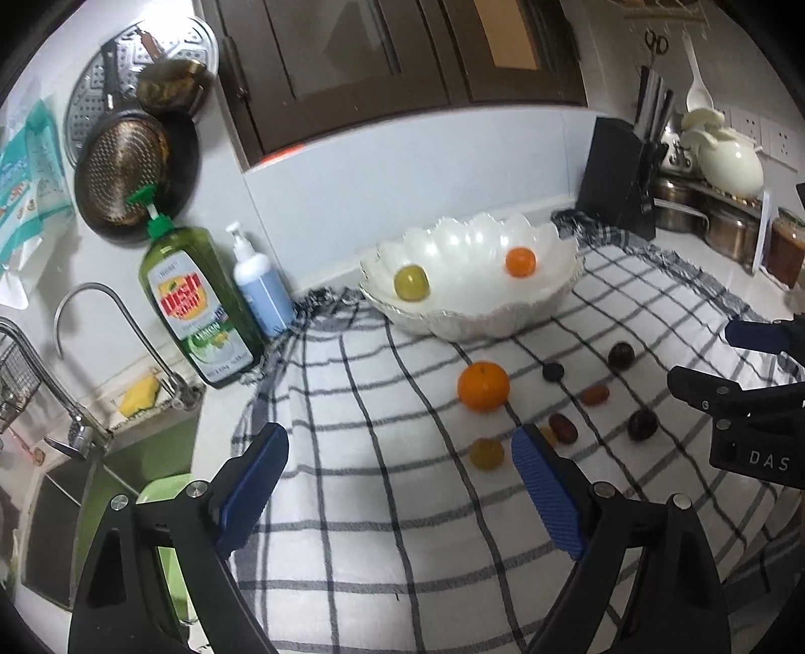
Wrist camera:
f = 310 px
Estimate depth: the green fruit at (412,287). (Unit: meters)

0.400 m, roughly.

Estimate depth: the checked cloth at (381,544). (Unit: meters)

0.194 m, roughly.

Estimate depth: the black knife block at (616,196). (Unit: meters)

0.410 m, roughly.

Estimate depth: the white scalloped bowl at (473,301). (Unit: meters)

0.395 m, roughly.

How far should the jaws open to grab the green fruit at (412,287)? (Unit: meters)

About 0.045 m across.

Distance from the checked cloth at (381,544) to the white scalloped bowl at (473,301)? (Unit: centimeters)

Straight line: 30.7 cm.

